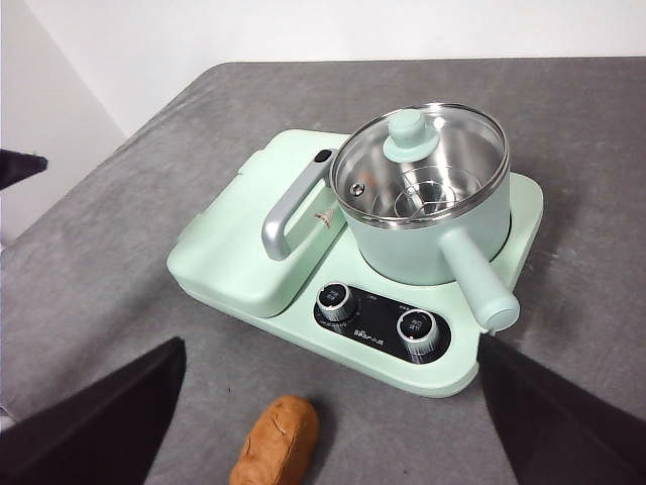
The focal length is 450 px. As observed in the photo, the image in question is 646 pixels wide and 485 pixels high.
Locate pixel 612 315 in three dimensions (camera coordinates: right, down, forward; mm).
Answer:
(248, 66, 404)

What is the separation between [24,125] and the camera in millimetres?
1242

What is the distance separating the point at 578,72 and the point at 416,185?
0.396 metres

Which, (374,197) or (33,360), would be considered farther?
(33,360)

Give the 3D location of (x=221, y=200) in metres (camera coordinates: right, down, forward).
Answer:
(-0.134, -0.049, 0.557)

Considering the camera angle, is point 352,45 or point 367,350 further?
point 352,45

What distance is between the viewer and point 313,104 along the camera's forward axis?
81.3 cm

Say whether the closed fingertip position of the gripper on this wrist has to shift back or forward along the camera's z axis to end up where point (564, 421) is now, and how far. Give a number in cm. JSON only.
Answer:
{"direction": "back", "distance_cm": 4.0}

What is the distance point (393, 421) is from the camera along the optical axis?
15.87 inches

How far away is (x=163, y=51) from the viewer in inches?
45.62

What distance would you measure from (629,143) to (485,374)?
0.533 metres

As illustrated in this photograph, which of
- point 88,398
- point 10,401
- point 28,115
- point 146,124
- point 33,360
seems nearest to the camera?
point 88,398

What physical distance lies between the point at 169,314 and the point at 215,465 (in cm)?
21.1

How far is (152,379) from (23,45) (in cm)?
142.8

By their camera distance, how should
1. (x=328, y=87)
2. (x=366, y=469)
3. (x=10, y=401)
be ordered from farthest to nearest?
(x=328, y=87) > (x=10, y=401) > (x=366, y=469)

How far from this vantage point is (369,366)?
0.388 m

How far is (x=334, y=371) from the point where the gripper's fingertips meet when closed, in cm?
34.5

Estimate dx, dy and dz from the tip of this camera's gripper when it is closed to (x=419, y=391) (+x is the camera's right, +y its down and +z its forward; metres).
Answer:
(0.071, 0.093, 0.248)

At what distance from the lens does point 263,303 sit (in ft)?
1.450

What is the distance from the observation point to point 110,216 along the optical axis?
2.527 feet

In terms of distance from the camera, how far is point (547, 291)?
439mm

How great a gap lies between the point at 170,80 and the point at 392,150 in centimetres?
104.4

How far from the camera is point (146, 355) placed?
109 mm

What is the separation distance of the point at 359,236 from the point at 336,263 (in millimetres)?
63

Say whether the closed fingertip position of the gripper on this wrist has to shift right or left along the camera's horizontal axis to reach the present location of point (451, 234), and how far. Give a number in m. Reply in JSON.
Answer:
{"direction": "right", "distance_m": 0.095}

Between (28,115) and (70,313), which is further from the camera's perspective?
(28,115)

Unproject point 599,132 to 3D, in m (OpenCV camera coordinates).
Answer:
(0.324, -0.131, 0.553)
